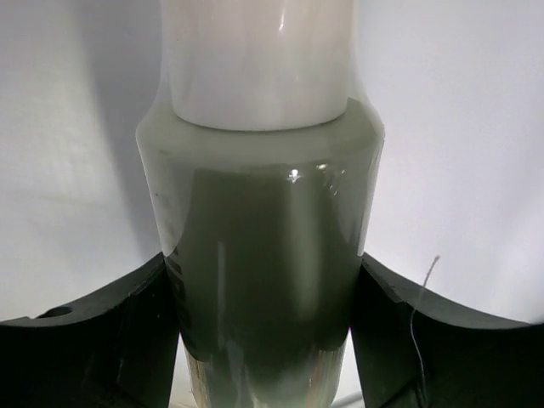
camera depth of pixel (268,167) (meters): 0.078
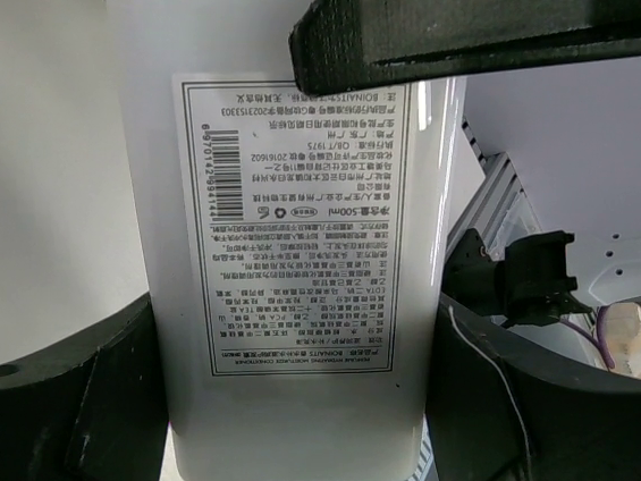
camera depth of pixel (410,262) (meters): 0.102
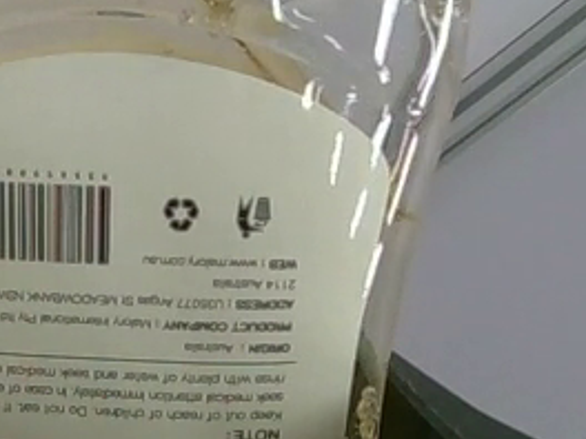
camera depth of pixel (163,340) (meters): 0.107
